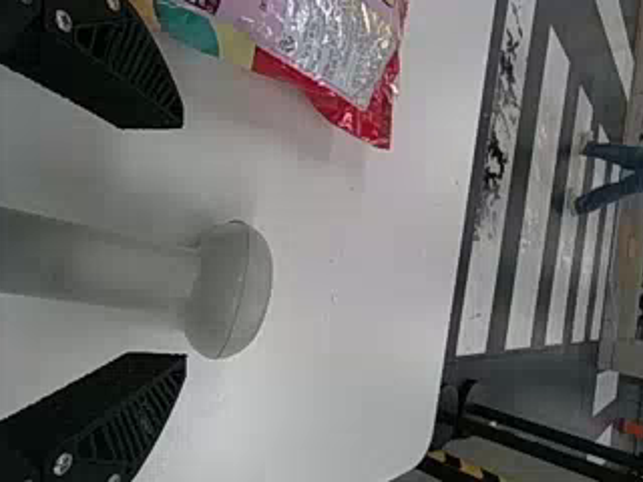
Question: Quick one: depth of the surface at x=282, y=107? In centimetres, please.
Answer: roughly 29.1 cm

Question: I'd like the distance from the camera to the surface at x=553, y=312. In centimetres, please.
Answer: roughly 357.4 cm

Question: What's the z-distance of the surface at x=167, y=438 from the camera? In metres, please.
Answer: roughly 0.255 m

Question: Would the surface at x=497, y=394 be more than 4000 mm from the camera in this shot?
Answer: no

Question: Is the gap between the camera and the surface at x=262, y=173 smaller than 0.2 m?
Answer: no

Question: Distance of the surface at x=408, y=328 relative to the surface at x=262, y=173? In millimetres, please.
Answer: roughly 238 mm

